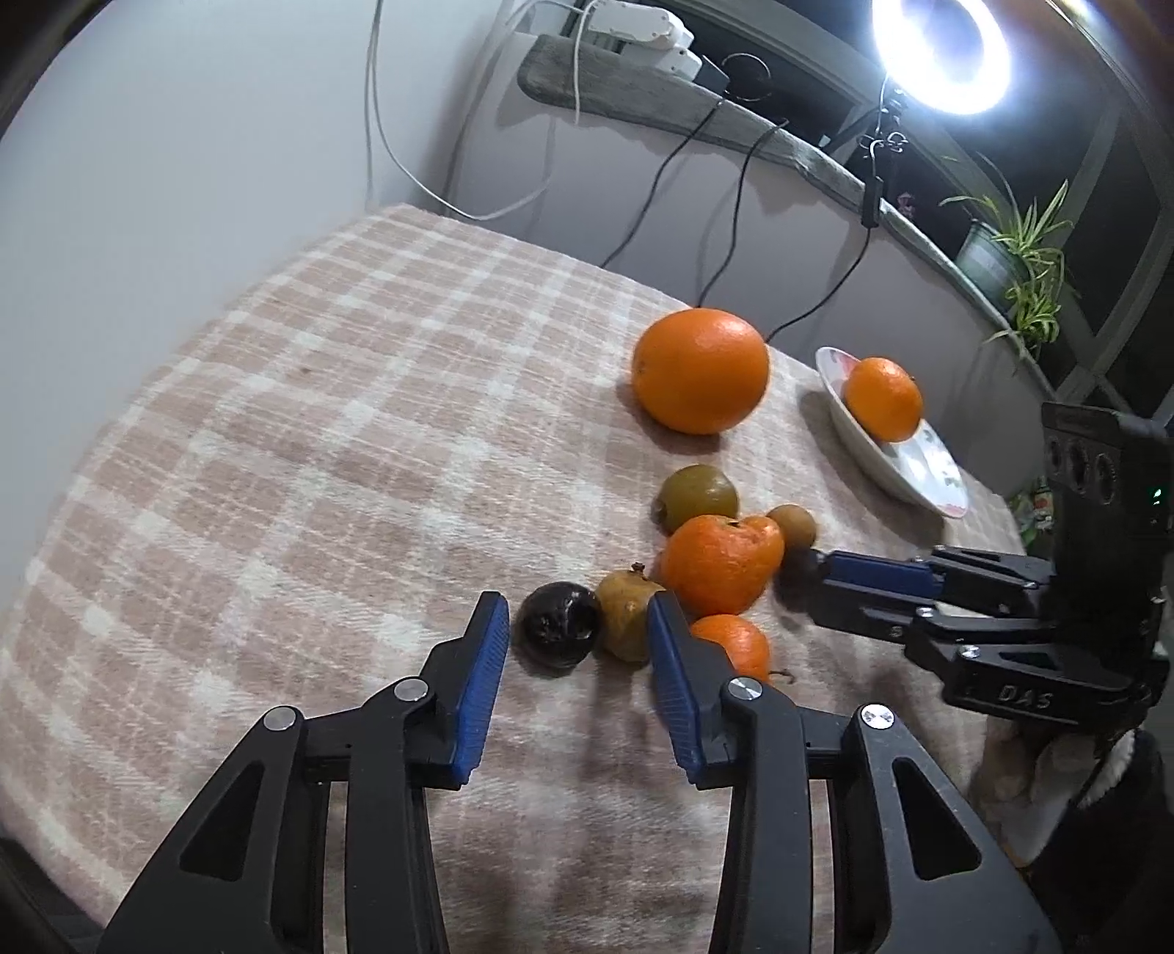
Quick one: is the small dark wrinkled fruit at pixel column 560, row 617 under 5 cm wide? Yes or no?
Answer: Yes.
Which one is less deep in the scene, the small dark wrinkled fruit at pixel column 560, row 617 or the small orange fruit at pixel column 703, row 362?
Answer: The small dark wrinkled fruit.
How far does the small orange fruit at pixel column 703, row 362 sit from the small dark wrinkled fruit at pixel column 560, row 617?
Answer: Roughly 13.1 cm.
